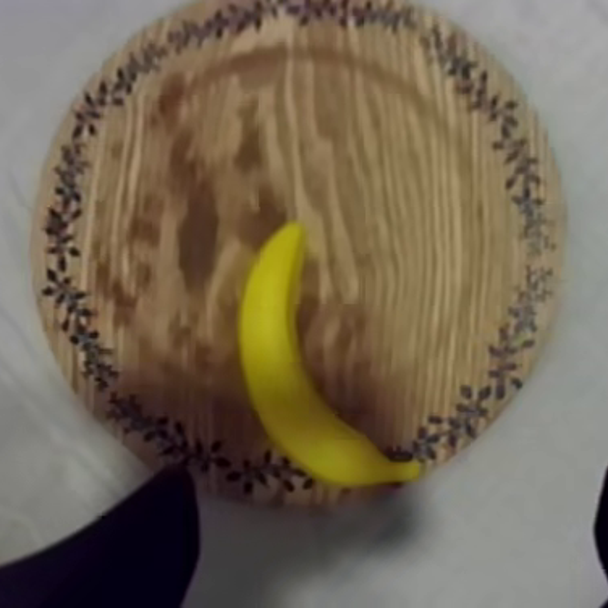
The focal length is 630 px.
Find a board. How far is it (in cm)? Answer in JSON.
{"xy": [377, 211], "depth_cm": 35.9}
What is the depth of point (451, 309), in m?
0.356
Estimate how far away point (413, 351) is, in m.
0.354
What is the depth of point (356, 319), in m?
0.355
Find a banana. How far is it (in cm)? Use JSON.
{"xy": [290, 371], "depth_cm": 33.7}
